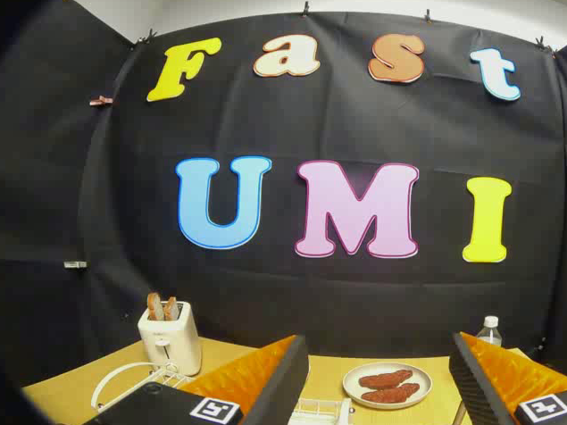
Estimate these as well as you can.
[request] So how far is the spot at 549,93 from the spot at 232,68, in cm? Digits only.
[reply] 121.0
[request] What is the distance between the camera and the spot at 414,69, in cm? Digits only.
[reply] 80.5
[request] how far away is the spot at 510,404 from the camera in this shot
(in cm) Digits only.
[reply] 5.0
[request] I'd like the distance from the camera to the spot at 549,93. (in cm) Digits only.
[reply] 67.6
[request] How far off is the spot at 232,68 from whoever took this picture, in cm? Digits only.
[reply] 93.6
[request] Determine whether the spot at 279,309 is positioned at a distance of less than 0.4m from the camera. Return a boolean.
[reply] false
